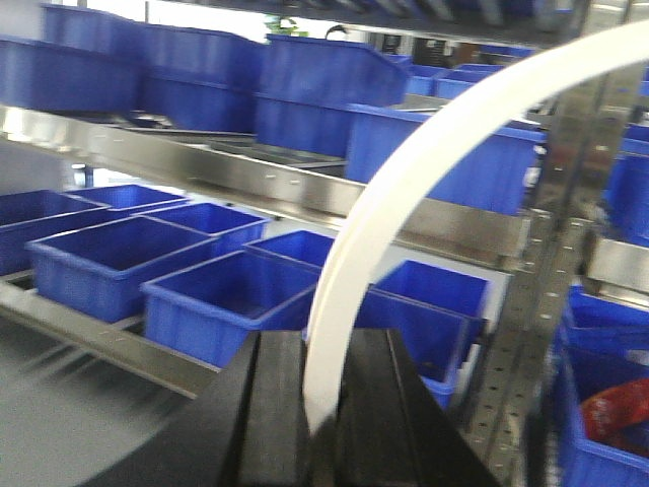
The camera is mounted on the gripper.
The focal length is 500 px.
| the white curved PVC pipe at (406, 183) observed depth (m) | 0.09 |
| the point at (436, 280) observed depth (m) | 1.99 |
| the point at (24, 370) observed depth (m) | 1.82 |
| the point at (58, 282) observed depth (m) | 1.47 |
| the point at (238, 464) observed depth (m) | 0.08 |
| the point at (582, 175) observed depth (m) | 0.96 |
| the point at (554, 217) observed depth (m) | 0.99 |
